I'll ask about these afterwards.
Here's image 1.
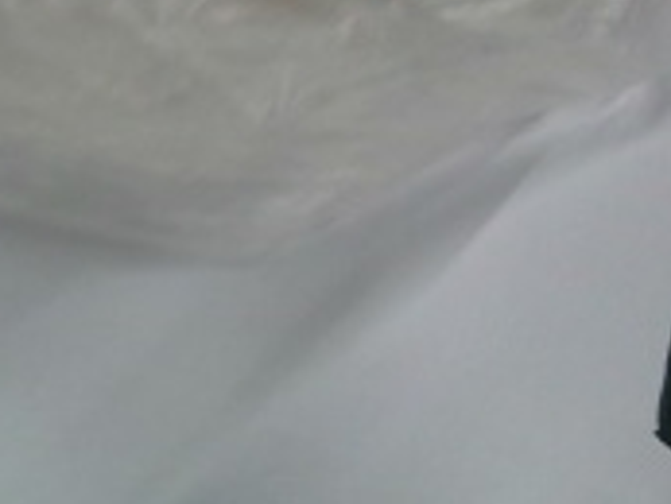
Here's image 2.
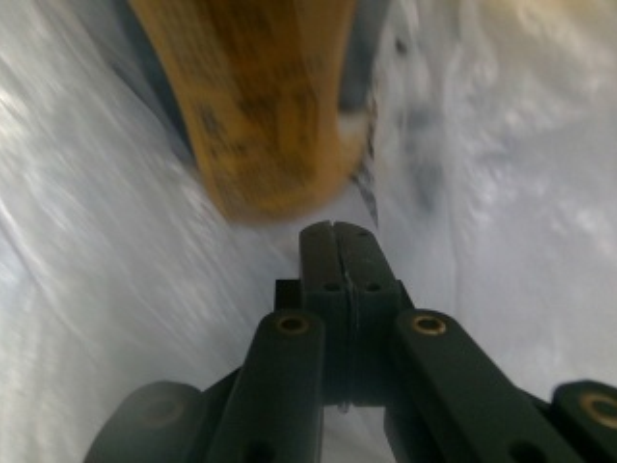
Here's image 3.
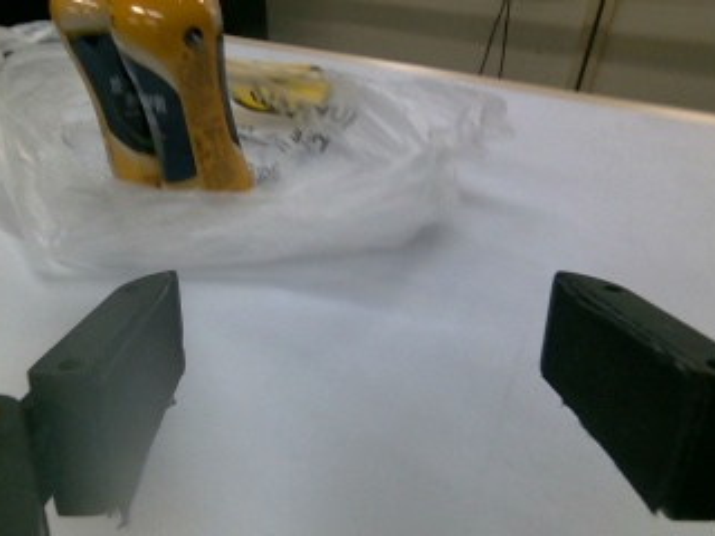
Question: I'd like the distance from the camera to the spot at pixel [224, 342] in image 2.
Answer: 13.5 centimetres.

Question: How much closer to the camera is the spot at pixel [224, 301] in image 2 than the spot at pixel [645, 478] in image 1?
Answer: 4.9 centimetres.

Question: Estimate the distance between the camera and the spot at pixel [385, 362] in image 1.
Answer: 19.1 centimetres.

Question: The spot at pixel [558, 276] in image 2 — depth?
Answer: 13.8 centimetres.

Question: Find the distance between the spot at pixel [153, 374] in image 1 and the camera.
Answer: 18.0 centimetres.

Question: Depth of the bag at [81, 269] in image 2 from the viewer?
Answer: 13.7 centimetres.

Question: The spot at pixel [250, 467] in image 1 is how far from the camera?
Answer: 17.1 centimetres.

